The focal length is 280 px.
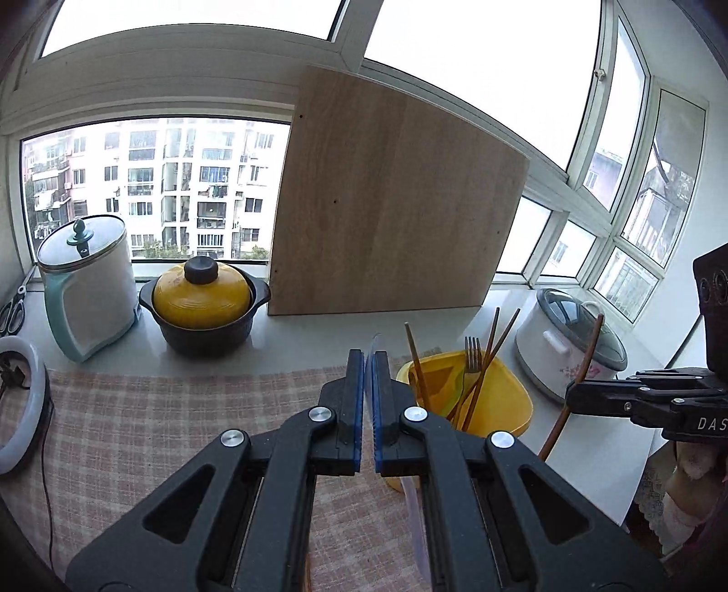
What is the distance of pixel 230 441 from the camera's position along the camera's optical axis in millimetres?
63

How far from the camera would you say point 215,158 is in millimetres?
409

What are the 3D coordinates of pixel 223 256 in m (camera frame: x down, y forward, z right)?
(-0.065, 0.523, -0.293)

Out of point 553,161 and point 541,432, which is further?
point 553,161

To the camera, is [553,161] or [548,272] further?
[548,272]

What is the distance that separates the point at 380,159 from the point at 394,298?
0.278 m

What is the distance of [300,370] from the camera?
38.8cm

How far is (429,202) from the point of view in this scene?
0.498 metres

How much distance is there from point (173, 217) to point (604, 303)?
1955mm

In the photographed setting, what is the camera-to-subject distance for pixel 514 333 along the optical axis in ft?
2.135

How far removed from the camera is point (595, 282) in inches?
50.45

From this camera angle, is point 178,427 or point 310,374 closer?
point 178,427

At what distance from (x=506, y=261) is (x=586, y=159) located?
0.524 metres

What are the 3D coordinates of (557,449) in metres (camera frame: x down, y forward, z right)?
(0.288, 0.349, 0.343)

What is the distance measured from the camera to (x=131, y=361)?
288mm

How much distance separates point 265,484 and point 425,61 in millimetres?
663

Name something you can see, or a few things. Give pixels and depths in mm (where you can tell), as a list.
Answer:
- tub [509,396]: 275 mm
- ring light [18,410]
- leaning wooden board [391,204]: 469 mm
- pink checked cloth [159,410]: 253 mm
- yellow lid [202,296]: 318 mm
- white rice cooker [568,346]: 402 mm

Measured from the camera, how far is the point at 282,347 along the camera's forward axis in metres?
0.420
